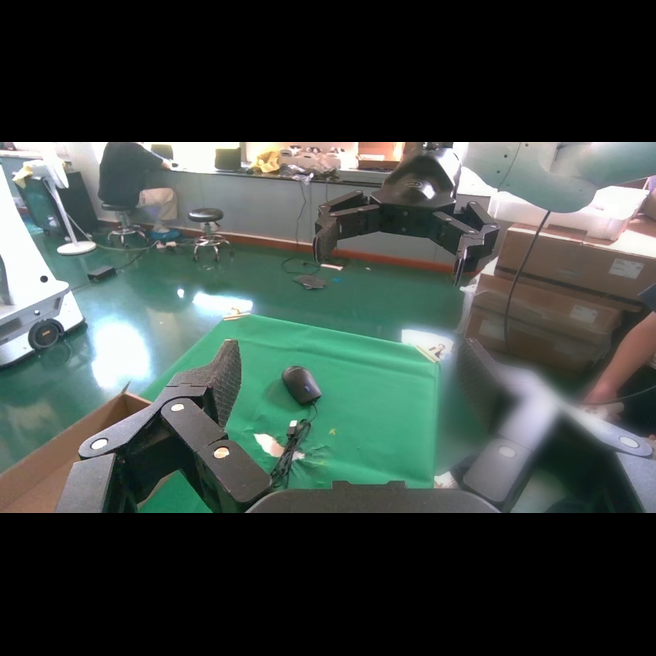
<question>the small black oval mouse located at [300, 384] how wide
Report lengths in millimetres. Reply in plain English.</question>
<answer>Around 60 mm, I'd say.</answer>
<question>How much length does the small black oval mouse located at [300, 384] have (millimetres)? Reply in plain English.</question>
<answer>I'd guess 93 mm.</answer>
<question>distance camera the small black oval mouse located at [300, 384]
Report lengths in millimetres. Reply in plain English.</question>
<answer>The small black oval mouse located at [300, 384] sits about 700 mm away.</answer>
